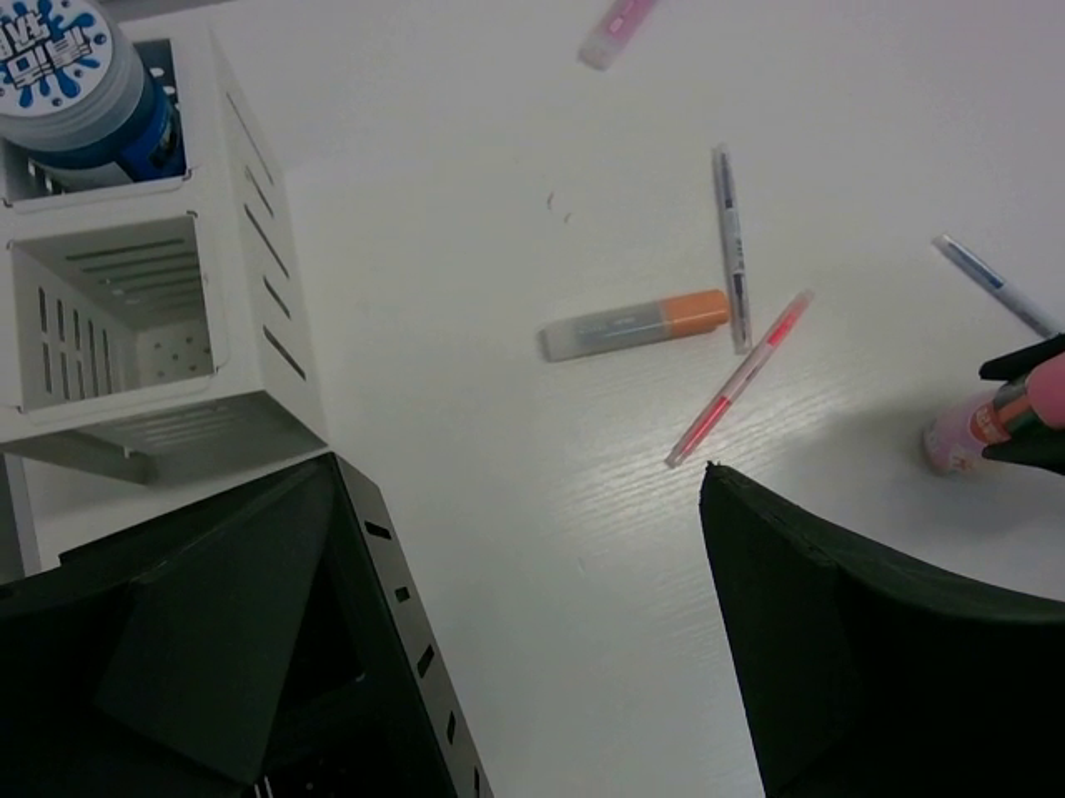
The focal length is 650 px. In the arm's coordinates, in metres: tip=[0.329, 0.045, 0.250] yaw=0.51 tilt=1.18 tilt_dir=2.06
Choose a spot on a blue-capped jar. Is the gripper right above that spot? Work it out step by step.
Blue-capped jar: at (59, 68)
Where the gripper would land: (512, 558)
Offset right in the picture ≈ -0.175 m
Offset up in the picture ≈ 0.173 m
Picture right, in the arm's axes = (cos(yaw), sin(yaw)) = (cos(0.51), sin(0.51)) = (0.873, 0.488)
Picture up, in the arm's axes = (-sin(yaw), cos(yaw)) = (-0.488, 0.873)
Move = offset right × picture right + offset up × picture up = -0.175 × (0.873, 0.488) + 0.173 × (-0.488, 0.873) = (-0.237, 0.066) m
Goal = tip + move = (0.329, 0.045) + (-0.237, 0.066) = (0.092, 0.111) m
Distance to move = √((-0.237)² + 0.066²) = 0.246 m
Lined up (within 0.02 m)? 0.246 ≥ 0.02, so no
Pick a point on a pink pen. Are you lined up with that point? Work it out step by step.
Pink pen: at (741, 379)
Where the gripper would land: (512, 558)
Offset right in the picture ≈ 0.146 m
Offset up in the picture ≈ 0.109 m
Picture right, in the arm's axes = (cos(yaw), sin(yaw)) = (cos(0.51), sin(0.51)) = (0.873, 0.488)
Picture up, in the arm's axes = (-sin(yaw), cos(yaw)) = (-0.488, 0.873)
Move = offset right × picture right + offset up × picture up = 0.146 × (0.873, 0.488) + 0.109 × (-0.488, 0.873) = (0.074, 0.166) m
Goal = tip + move = (0.329, 0.045) + (0.074, 0.166) = (0.403, 0.211) m
Distance to move = √(0.074² + 0.166²) = 0.182 m
Lined up (within 0.02 m)? 0.182 ≥ 0.02, so no
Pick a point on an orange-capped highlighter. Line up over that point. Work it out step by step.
Orange-capped highlighter: at (641, 325)
Where the gripper would land: (512, 558)
Offset right in the picture ≈ 0.081 m
Offset up in the picture ≈ 0.140 m
Picture right, in the arm's axes = (cos(yaw), sin(yaw)) = (cos(0.51), sin(0.51)) = (0.873, 0.488)
Picture up, in the arm's axes = (-sin(yaw), cos(yaw)) = (-0.488, 0.873)
Move = offset right × picture right + offset up × picture up = 0.081 × (0.873, 0.488) + 0.140 × (-0.488, 0.873) = (0.002, 0.162) m
Goal = tip + move = (0.329, 0.045) + (0.002, 0.162) = (0.331, 0.207) m
Distance to move = √(0.002² + 0.162²) = 0.162 m
Lined up already (within 0.02 m)? 0.162 ≥ 0.02, so no
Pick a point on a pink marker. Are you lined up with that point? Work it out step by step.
Pink marker: at (614, 30)
Where the gripper would land: (512, 558)
Offset right in the picture ≈ 0.076 m
Offset up in the picture ≈ 0.375 m
Picture right, in the arm's axes = (cos(yaw), sin(yaw)) = (cos(0.51), sin(0.51)) = (0.873, 0.488)
Picture up, in the arm's axes = (-sin(yaw), cos(yaw)) = (-0.488, 0.873)
Move = offset right × picture right + offset up × picture up = 0.076 × (0.873, 0.488) + 0.375 × (-0.488, 0.873) = (-0.117, 0.364) m
Goal = tip + move = (0.329, 0.045) + (-0.117, 0.364) = (0.212, 0.409) m
Distance to move = √((-0.117)² + 0.364²) = 0.382 m
Lined up (within 0.02 m)? 0.382 ≥ 0.02, so no
